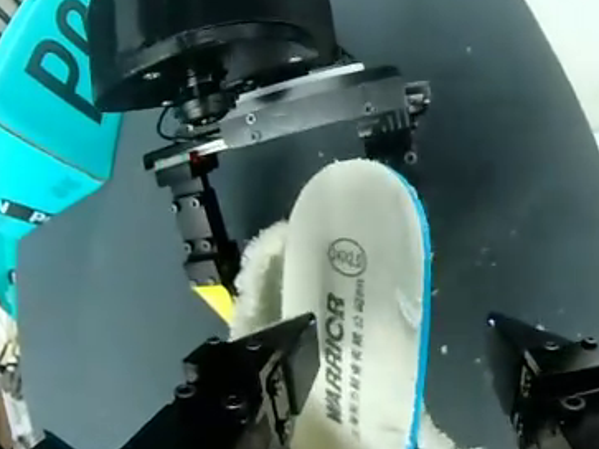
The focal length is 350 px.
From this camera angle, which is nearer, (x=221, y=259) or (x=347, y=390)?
(x=347, y=390)

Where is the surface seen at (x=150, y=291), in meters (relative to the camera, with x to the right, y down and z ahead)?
(-0.117, 0.051, 0.249)

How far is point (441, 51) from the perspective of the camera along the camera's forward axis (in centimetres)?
19.8

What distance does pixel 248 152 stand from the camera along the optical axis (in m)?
0.238

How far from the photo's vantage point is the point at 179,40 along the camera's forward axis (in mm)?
65

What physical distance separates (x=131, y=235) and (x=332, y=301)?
0.219m

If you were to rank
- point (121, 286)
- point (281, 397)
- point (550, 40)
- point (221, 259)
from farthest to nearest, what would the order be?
point (550, 40)
point (121, 286)
point (221, 259)
point (281, 397)

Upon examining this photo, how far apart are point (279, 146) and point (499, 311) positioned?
0.548 ft

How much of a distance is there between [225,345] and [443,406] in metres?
0.124

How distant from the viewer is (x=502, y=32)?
183 millimetres

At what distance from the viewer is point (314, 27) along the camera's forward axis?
0.094 meters

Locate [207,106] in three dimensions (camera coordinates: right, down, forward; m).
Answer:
(-0.028, -0.032, 0.094)

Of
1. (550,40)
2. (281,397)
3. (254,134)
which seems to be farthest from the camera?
(550,40)

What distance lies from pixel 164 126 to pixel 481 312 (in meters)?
0.282

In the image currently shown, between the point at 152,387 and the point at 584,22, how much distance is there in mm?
1481

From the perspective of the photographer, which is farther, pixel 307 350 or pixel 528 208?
pixel 528 208

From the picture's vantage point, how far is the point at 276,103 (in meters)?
0.129

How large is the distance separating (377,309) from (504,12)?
0.756ft

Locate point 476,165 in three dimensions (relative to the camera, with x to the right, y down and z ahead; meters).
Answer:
(0.096, -0.032, 0.173)

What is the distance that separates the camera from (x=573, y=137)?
0.495 feet

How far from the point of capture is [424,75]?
0.199 metres

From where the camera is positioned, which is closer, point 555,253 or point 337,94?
point 337,94

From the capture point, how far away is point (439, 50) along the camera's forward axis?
0.199 m
